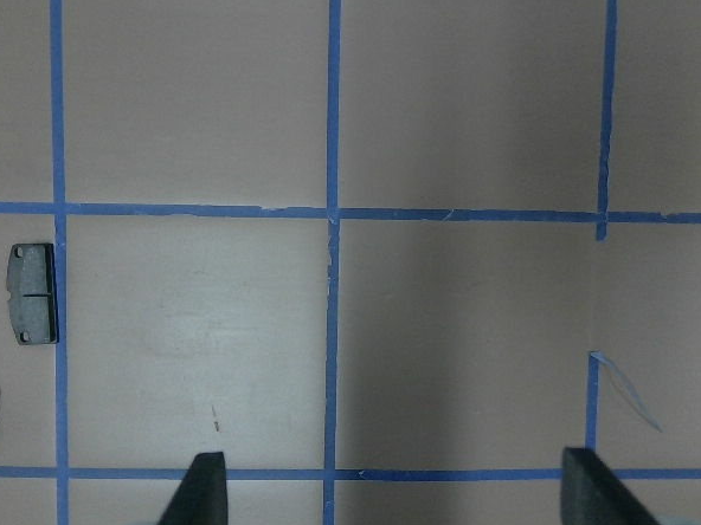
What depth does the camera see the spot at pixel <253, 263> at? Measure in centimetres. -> 48.8
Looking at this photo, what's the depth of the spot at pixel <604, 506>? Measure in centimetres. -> 12.1
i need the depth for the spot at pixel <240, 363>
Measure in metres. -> 0.494
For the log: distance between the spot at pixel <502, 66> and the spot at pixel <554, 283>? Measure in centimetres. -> 19.9
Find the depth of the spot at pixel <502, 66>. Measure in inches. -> 19.0
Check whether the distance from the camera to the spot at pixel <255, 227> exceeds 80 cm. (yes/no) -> No
